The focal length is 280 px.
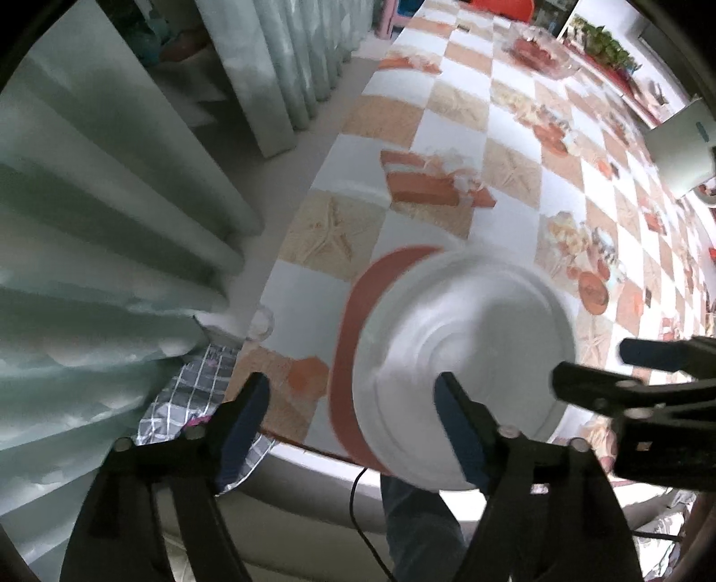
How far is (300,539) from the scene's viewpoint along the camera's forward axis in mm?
473

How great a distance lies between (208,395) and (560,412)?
2.066ft

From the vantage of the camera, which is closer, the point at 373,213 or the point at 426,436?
the point at 426,436

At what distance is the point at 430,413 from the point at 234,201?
630mm

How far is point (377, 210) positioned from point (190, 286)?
1.779ft

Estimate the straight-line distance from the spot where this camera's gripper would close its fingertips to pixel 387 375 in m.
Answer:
0.02

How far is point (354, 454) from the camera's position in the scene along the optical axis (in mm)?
146

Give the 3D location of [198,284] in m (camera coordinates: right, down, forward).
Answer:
(-0.381, -0.051, 0.613)

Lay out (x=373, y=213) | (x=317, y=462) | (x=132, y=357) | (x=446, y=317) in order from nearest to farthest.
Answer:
(x=446, y=317), (x=373, y=213), (x=132, y=357), (x=317, y=462)

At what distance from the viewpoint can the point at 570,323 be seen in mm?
118

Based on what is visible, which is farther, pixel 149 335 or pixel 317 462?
pixel 317 462

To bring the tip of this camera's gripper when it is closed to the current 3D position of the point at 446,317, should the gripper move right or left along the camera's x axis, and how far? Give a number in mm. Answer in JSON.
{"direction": "right", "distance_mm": 59}

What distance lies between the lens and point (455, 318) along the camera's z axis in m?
0.16

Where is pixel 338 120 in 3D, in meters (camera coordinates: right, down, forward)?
(-0.044, -0.658, 0.823)

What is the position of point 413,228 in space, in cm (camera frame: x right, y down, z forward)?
(4.6, -5.7, 19.7)

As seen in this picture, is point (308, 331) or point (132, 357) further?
point (132, 357)

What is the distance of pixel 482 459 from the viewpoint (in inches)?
2.59

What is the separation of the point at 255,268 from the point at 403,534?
2.430ft

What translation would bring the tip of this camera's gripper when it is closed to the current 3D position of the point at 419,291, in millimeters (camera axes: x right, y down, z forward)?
(33, -42, 1)

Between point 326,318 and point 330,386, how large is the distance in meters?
0.05

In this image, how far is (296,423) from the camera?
181mm

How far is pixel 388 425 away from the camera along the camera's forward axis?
13.0 centimetres

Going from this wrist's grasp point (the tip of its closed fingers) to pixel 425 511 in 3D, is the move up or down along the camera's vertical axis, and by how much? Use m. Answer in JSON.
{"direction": "down", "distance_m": 0.291}

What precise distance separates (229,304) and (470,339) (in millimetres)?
735

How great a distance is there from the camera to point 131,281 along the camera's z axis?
1.200 feet

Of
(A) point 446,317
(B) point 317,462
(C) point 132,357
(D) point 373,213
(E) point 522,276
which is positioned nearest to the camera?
(E) point 522,276

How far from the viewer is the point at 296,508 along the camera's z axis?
0.67 m
